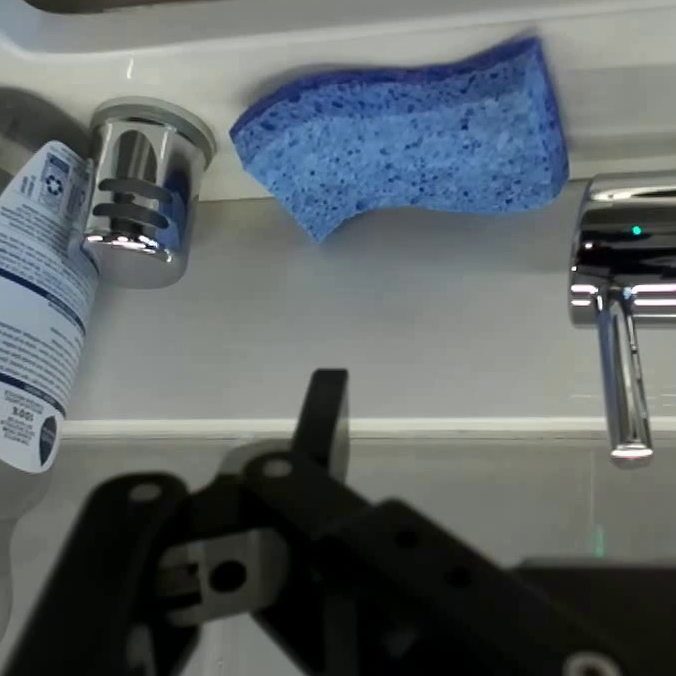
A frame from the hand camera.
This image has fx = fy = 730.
### size check: the blue sponge at pixel 409,141 or the short chrome cylinder at pixel 144,196, which wins?
a: the blue sponge
b: the short chrome cylinder
a

### How much jaw opening does the short chrome cylinder at pixel 144,196 require?
a: 1.4 in
b: 2.6 in
c: 5.1 in
d: 9.9 in
a

### If I drew a straight line from the short chrome cylinder at pixel 144,196 to the blue sponge at pixel 409,141, how long would it be?
a: 3.8 in
b: 1.7 in
a

### What's the depth to the blue sponge at pixel 409,141?
a: 10.1 in
b: 20.7 in
a

